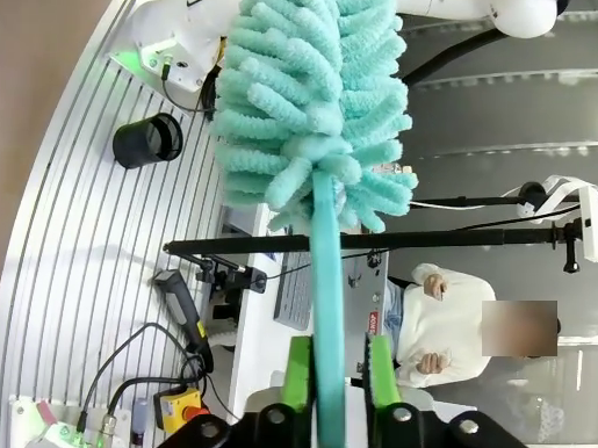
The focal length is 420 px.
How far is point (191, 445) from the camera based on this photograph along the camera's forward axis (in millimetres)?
86

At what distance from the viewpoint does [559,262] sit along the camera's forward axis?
7.222ft

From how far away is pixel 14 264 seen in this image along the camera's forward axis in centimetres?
51.7

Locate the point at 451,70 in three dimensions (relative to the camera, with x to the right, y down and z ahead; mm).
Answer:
(1129, -1169, 2886)

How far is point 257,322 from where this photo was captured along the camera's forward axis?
33.37 inches

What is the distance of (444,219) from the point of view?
2.668m

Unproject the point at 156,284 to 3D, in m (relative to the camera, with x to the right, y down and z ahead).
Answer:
(-0.273, 0.114, 0.766)

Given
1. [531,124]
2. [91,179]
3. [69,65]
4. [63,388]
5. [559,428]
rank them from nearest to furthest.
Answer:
[69,65] < [63,388] < [91,179] < [559,428] < [531,124]

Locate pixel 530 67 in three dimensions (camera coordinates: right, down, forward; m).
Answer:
(1.645, -1.148, 2.576)

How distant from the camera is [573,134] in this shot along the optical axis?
2.323 m

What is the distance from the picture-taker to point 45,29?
42.3 centimetres

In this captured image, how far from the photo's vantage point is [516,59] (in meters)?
2.642

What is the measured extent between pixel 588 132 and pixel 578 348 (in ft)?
4.565

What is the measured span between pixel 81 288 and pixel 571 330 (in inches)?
97.00

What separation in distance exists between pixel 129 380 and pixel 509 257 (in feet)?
7.629

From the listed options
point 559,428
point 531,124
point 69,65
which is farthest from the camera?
point 531,124

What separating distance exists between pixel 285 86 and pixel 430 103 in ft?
9.944

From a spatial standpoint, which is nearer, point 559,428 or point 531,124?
point 559,428

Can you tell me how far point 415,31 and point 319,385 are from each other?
3657 mm

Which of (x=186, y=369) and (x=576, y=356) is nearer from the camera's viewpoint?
(x=186, y=369)

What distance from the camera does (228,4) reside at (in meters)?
0.627

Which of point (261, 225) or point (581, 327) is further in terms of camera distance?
point (581, 327)

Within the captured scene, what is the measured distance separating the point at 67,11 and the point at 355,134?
50.7cm
